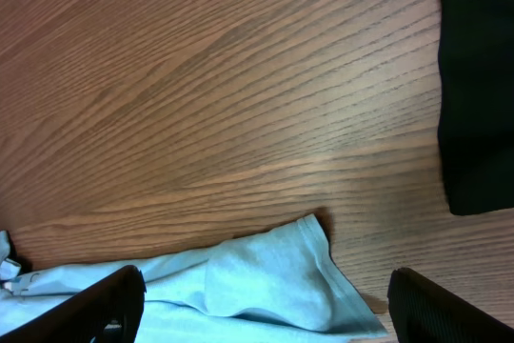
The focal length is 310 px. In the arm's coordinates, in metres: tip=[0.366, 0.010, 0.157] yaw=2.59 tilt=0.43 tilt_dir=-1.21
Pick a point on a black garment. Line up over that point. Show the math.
Black garment: pixel (506, 41)
Spot straight below the gripper: (337, 181)
Gap right in the image ≈ 0.102 m
Gap up in the image ≈ 0.098 m
Image right, in the arm's axes = (cos(yaw), sin(yaw)) = (cos(2.59), sin(2.59)) = (-0.852, 0.524)
Image up, in the arm's axes = (-sin(yaw), cos(yaw)) = (-0.524, -0.852)
Move = gap right * image right + gap up * image up = 0.102 * (-0.852, 0.524) + 0.098 * (-0.524, -0.852) = (-0.138, -0.030) m
New position = tip + move = (0.366, 0.010) + (-0.138, -0.030) = (0.228, -0.020) m
Length of the move = sqrt((-0.138)^2 + (-0.030)^2) = 0.141 m
Lined up before moving (within 0.02 m)? 0.141 >= 0.02, so no
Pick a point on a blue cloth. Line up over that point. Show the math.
Blue cloth: pixel (256, 289)
Spot straight below the gripper: (337, 181)
Gap right in the image ≈ -0.059 m
Gap up in the image ≈ -0.089 m
Image right, in the arm's axes = (cos(yaw), sin(yaw)) = (cos(2.59), sin(2.59)) = (-0.852, 0.524)
Image up, in the arm's axes = (-sin(yaw), cos(yaw)) = (-0.524, -0.852)
Move = gap right * image right + gap up * image up = -0.059 * (-0.852, 0.524) + (-0.089) * (-0.524, -0.852) = (0.097, 0.045) m
New position = tip + move = (0.366, 0.010) + (0.097, 0.045) = (0.463, 0.055) m
Length of the move = sqrt(0.097^2 + 0.045^2) = 0.107 m
Lined up before moving (within 0.02 m)? 0.107 >= 0.02, so no
